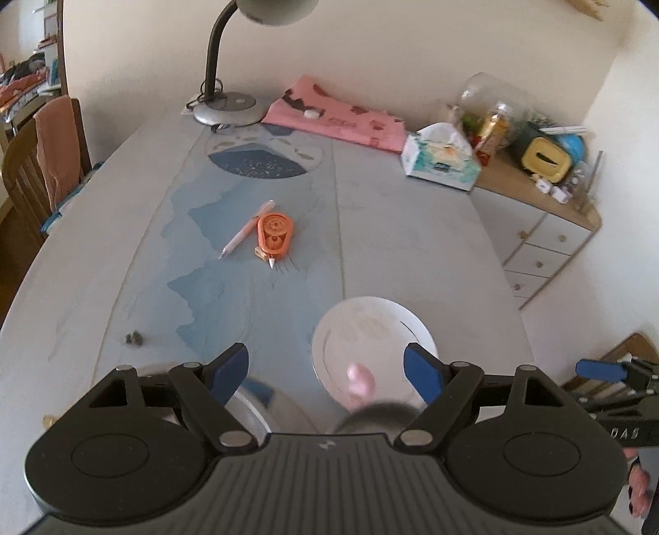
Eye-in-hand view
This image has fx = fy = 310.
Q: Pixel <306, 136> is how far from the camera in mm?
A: 639mm.
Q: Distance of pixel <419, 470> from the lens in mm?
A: 49mm.
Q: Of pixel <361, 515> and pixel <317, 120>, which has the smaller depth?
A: Pixel <361, 515>.
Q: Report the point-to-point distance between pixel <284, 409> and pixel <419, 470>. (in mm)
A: 269mm.
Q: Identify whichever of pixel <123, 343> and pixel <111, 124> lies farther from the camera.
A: Pixel <111, 124>.
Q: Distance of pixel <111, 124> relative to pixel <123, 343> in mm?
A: 920mm.
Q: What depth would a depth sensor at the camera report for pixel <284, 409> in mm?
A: 291mm.
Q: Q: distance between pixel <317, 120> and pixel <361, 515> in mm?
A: 759mm.
